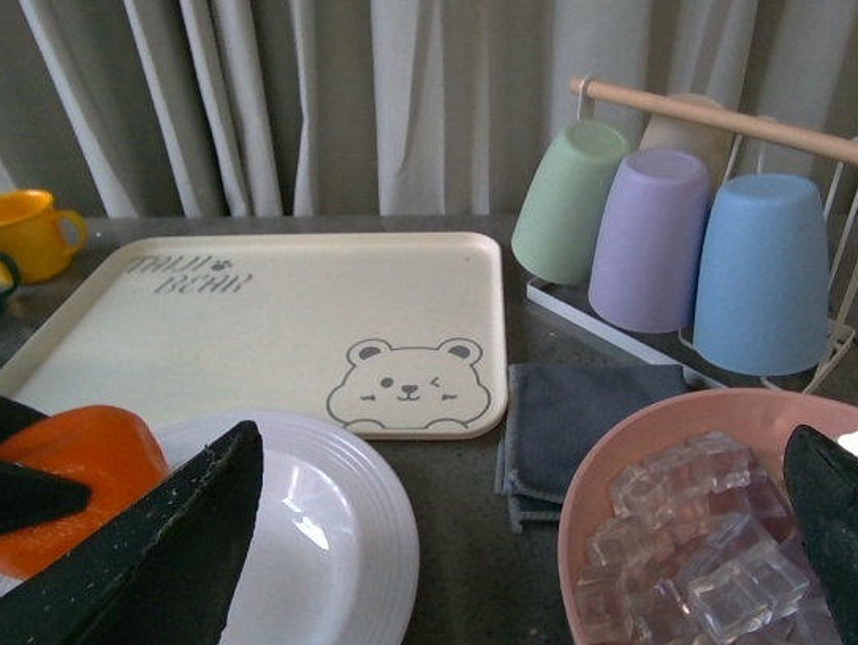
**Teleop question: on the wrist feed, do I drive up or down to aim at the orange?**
down

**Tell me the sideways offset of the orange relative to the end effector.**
149 millimeters to the left

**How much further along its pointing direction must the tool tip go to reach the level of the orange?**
about 100 millimeters

